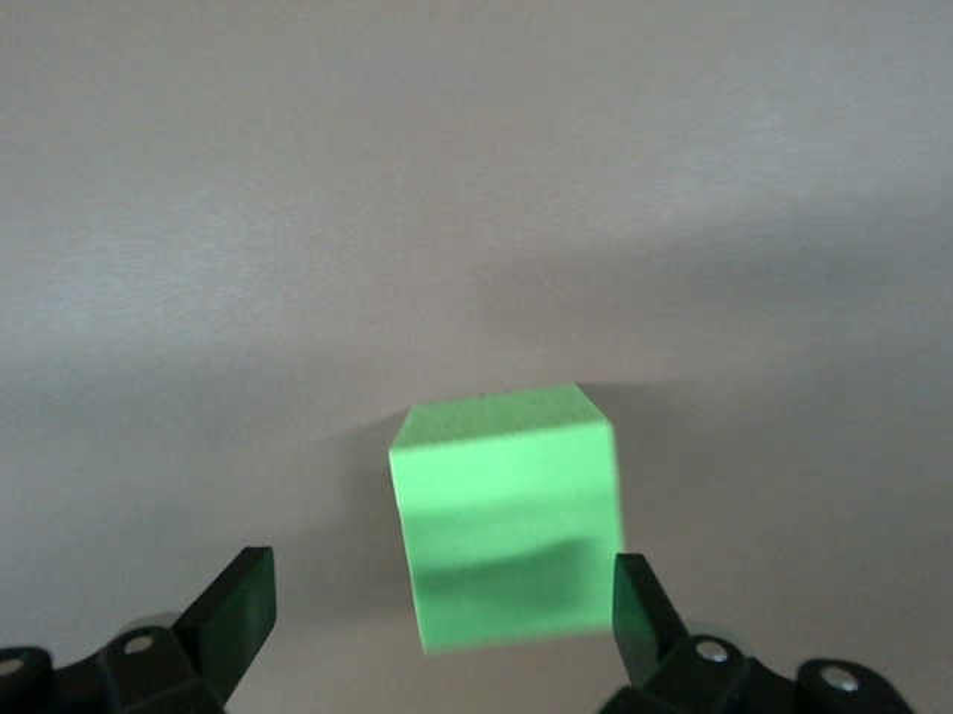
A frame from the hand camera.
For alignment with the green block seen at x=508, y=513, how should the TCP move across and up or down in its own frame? Right by 1.7 cm; up by 2.4 cm
